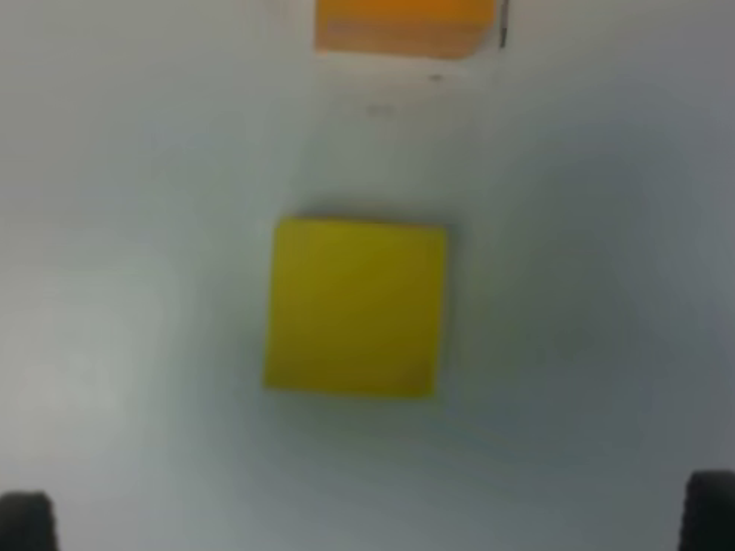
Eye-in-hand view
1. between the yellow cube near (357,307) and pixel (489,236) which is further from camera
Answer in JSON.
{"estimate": "pixel (489,236)"}
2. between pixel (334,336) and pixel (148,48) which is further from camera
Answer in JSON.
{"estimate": "pixel (148,48)"}
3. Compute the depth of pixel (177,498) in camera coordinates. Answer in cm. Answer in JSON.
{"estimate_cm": 23.0}
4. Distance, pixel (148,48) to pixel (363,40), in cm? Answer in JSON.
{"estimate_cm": 5.7}
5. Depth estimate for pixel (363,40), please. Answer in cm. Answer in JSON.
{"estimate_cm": 22.0}
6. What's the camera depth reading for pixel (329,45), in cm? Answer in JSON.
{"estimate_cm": 22.9}
